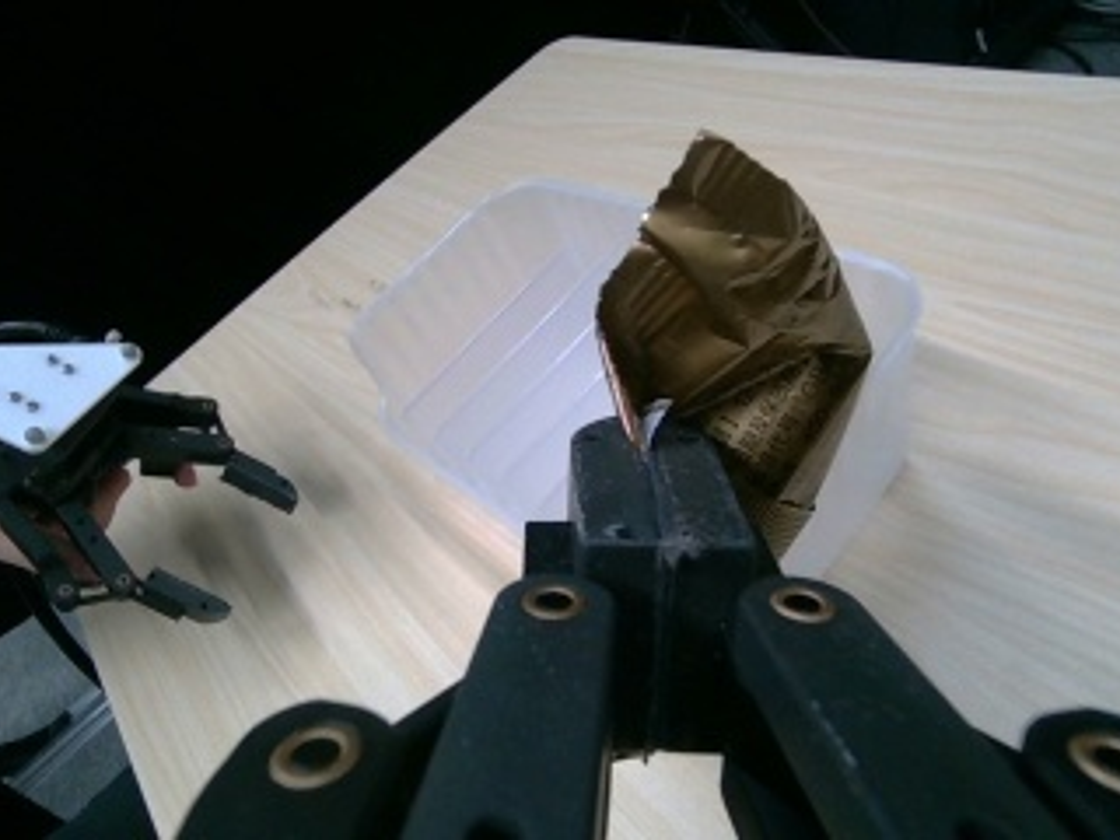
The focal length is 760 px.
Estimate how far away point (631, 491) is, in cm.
9.0
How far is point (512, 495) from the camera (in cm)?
37.4
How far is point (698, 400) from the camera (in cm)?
10.8
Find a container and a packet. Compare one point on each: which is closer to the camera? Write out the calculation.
Container: at (474, 337), depth ~ 40.6 cm
Packet: at (733, 337), depth ~ 10.3 cm
Compare the depths: 10.3 < 40.6
Answer: packet
